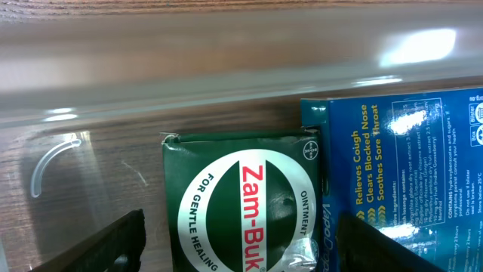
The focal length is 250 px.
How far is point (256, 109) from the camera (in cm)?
12.3
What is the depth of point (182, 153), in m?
0.086
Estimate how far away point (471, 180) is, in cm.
10.5
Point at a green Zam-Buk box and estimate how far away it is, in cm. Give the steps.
Position in the image: (242, 186)
Edges: (168, 205), (316, 200)
Size in the image = √((316 − 168)² + (205 − 200)²) = 148 px
True size ≈ 5.8 cm
Distance from the camera = focal length × true size / size in the image = 250 × 5.8 / 148 = 9.8 cm
